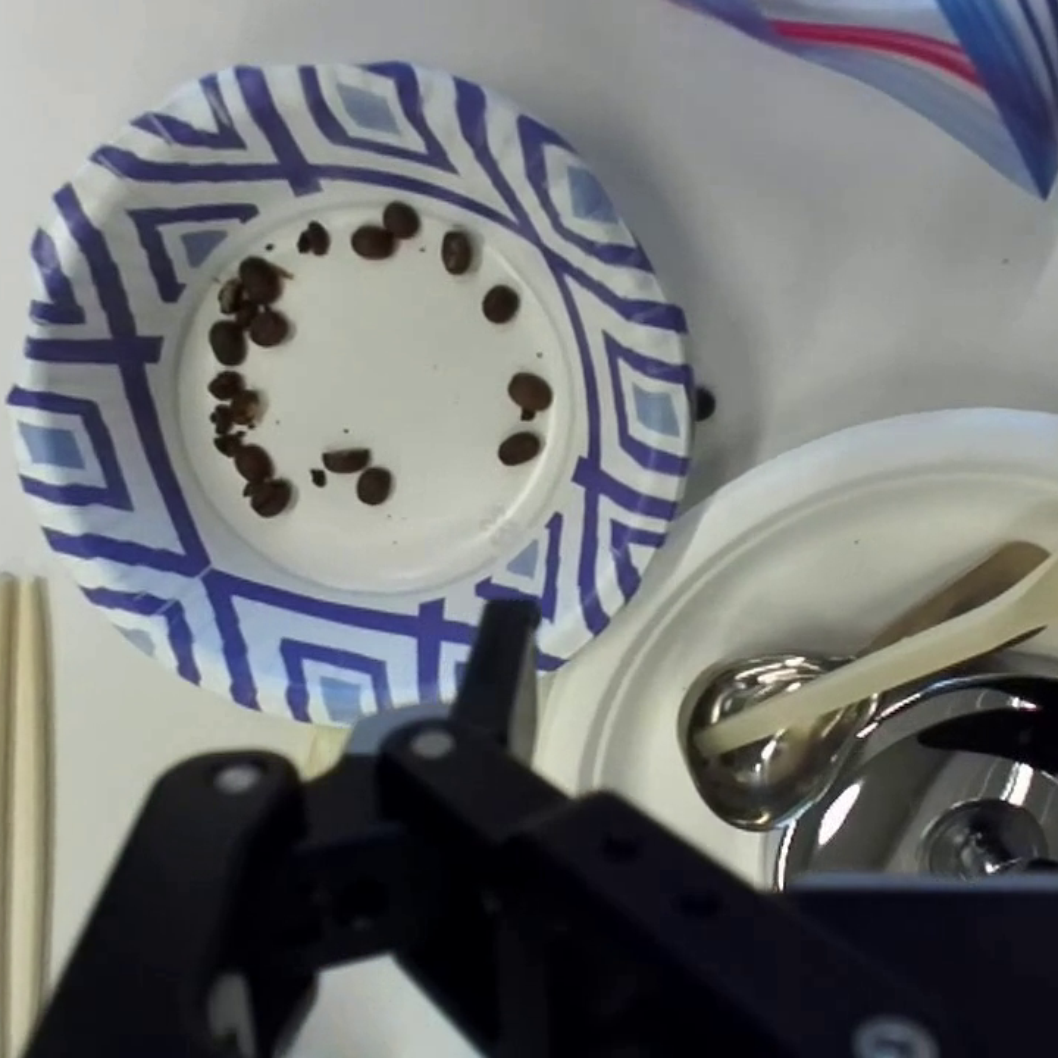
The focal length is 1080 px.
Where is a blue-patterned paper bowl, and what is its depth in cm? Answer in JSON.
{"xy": [309, 607], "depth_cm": 27.1}
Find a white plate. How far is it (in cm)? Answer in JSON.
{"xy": [857, 519], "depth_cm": 28.1}
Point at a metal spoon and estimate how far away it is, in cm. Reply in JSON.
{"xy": [760, 781], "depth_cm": 29.6}
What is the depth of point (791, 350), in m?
0.276
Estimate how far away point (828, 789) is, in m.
0.300
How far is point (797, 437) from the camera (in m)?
0.283
